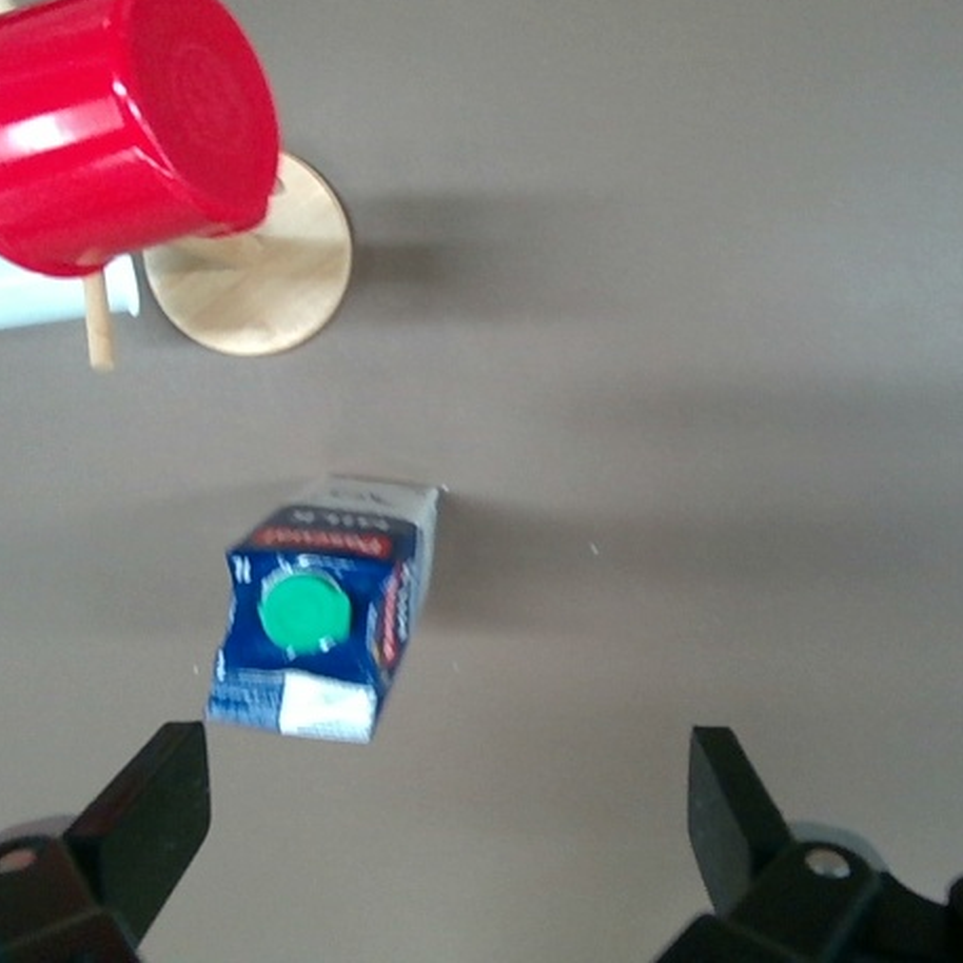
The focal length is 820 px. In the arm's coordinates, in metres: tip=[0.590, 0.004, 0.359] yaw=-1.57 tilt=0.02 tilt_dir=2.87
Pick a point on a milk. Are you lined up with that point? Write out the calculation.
Milk: at (325, 610)
Spot straight below the gripper: (488, 501)
Offset right in the picture ≈ -0.061 m
Offset up in the picture ≈ -0.012 m
Picture right, in the arm's axes = (cos(yaw), sin(yaw)) = (cos(-1.57), sin(-1.57)) = (0.001, -1.000)
Picture up, in the arm's axes = (-sin(yaw), cos(yaw)) = (1.000, 0.001)
Move = offset right * picture right + offset up * picture up = -0.061 * (0.001, -1.000) + (-0.012) * (1.000, 0.001) = (-0.012, 0.061) m
New position = tip + move = (0.590, 0.004) + (-0.012, 0.061) = (0.578, 0.065) m
Length of the move = sqrt((-0.012)^2 + 0.061^2) = 0.062 m
Lined up (within 0.02 m)? 0.062 >= 0.02, so no
